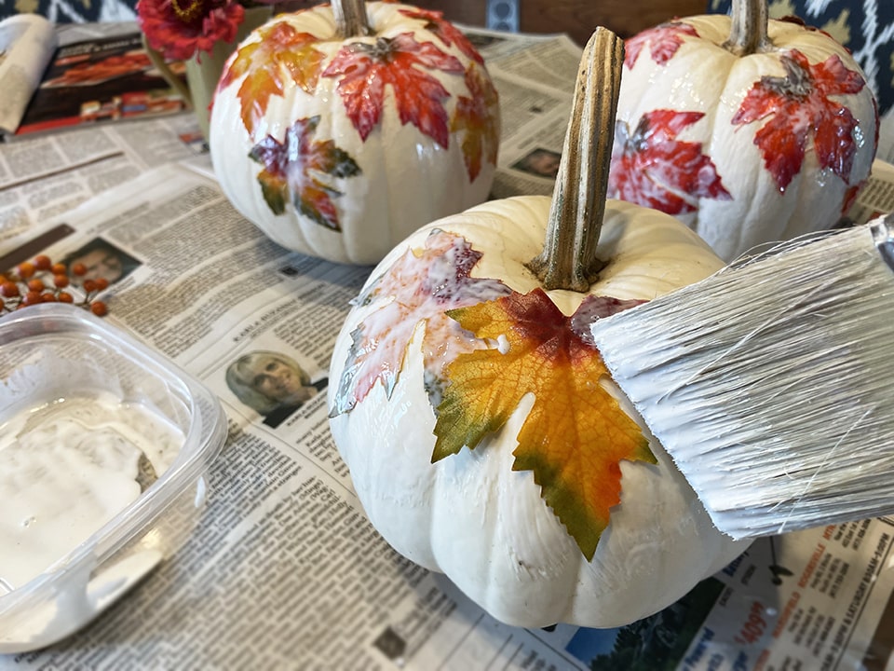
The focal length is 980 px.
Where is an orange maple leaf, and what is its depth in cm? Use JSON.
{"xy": [559, 410], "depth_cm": 27.4}
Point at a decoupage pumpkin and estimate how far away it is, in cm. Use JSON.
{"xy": [523, 397], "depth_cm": 27.7}
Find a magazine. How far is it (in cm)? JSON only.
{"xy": [99, 86], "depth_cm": 67.9}
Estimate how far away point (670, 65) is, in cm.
41.6
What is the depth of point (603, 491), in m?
0.270
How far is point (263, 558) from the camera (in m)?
0.355
